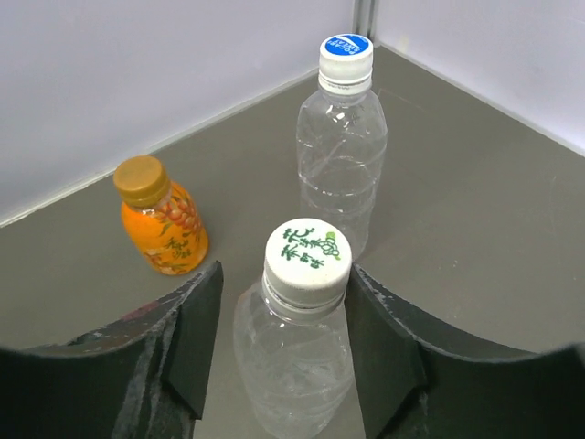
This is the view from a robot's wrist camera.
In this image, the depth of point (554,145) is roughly 44.4 centimetres.
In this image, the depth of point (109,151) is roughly 51.0 centimetres.
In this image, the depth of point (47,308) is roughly 34.4 centimetres.
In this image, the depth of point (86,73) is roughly 43.0 centimetres.
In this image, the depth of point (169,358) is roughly 8.2 centimetres.
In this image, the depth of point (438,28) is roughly 54.1 centimetres.
